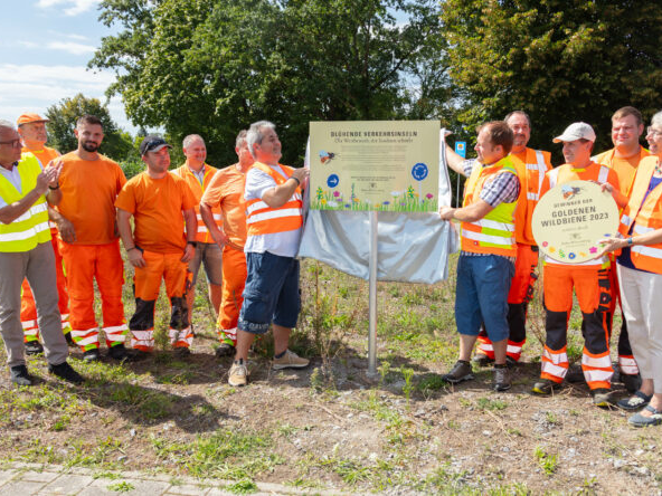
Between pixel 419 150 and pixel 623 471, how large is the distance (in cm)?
253

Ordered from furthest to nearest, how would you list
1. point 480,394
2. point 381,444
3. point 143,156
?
1. point 143,156
2. point 480,394
3. point 381,444

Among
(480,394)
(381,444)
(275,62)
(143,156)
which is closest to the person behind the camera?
(381,444)

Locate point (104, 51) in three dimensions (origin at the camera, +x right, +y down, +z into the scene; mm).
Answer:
(-15172, -13154, 34862)

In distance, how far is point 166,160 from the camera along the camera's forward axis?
4.91 meters

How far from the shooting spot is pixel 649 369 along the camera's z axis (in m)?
3.71

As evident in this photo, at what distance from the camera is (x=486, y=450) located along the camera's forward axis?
10.7ft

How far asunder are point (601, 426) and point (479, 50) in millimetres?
17700

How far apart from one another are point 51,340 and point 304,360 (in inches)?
85.0

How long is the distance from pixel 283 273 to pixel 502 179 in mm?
1935

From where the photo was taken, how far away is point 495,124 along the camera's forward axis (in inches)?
156

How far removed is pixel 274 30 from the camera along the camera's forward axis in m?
26.2

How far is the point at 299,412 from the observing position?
3877 mm

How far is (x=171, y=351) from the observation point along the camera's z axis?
519 cm

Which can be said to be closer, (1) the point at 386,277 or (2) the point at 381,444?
(2) the point at 381,444

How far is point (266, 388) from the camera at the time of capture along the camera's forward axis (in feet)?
14.2

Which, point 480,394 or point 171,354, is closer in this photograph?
point 480,394

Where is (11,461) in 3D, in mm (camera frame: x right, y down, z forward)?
(-2002, 1344, 3271)

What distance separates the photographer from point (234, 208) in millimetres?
5031

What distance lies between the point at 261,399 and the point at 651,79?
16363 millimetres

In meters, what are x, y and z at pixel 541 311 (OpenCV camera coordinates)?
(2.50, 0.75, 6.08)

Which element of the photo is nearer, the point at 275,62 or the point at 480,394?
the point at 480,394

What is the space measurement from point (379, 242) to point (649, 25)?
16724 millimetres
